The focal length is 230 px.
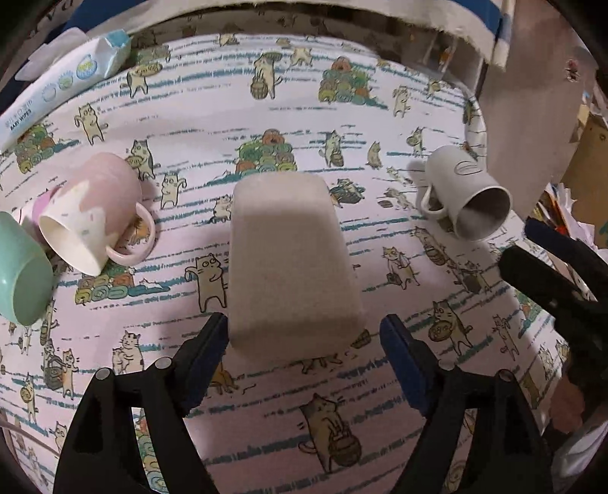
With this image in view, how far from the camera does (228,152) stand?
0.24m

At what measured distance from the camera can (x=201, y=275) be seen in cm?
17.1

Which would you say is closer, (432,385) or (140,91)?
(432,385)

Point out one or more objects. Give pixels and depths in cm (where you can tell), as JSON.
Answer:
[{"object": "mint green cup", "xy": [21, 270]}, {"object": "baby wipes pack", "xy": [65, 84]}, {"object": "beige cup", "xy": [293, 262], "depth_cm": 11.4}, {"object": "cat-print tablecloth", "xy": [289, 410], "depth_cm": 11.6}, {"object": "grey mug", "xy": [467, 198], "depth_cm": 18.8}]

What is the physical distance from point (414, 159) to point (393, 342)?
0.34 metres

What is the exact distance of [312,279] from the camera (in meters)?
0.11

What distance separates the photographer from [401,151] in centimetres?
32.0

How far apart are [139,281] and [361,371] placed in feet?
0.60

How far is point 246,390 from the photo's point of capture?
0.400 ft

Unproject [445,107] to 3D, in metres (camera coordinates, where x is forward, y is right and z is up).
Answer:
(0.290, 0.249, 0.254)

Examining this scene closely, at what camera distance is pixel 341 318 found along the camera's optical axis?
0.10 m

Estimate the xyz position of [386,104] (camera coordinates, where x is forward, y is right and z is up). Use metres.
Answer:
(0.261, 0.117, 0.207)

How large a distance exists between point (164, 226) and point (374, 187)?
0.24 metres

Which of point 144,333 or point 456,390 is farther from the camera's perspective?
point 144,333

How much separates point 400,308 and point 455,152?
0.21m

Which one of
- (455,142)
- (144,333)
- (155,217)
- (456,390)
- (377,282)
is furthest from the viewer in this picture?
(455,142)

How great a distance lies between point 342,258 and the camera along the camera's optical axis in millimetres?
119

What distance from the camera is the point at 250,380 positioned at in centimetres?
12.6
